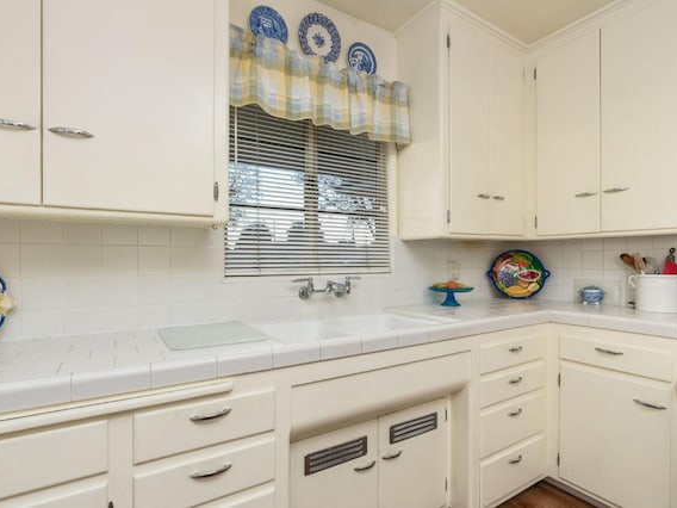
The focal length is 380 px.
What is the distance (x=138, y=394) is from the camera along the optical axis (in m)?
0.96

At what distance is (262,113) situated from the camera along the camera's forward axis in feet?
5.88

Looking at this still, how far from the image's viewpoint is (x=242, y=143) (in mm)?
1743

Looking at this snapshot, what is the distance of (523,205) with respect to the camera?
2.35 meters

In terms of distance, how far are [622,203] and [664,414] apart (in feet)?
3.30

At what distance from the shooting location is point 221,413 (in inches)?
41.6

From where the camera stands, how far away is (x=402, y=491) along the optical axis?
1.58 m

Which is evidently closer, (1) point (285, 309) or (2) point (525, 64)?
(1) point (285, 309)

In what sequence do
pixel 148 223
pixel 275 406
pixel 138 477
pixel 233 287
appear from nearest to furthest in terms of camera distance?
pixel 138 477
pixel 275 406
pixel 148 223
pixel 233 287

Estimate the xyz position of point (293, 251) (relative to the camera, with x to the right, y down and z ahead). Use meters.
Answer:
(-0.23, -0.02, 1.90)

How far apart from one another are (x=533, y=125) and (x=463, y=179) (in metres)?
0.73

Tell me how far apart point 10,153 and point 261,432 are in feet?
3.48

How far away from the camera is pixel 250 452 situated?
1111mm

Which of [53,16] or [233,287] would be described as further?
[233,287]

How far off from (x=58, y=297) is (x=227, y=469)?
890mm

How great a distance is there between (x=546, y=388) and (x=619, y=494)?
0.50 metres

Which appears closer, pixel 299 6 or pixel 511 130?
pixel 299 6

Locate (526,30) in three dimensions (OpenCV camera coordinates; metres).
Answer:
(1.09, -1.30, 2.19)

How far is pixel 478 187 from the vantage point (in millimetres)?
2102

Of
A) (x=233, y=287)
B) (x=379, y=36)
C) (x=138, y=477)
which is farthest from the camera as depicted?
(x=379, y=36)

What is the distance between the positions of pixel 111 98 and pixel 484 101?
6.05 ft

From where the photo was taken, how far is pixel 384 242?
86.4 inches

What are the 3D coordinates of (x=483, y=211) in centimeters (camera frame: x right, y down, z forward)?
(82, -24, 213)
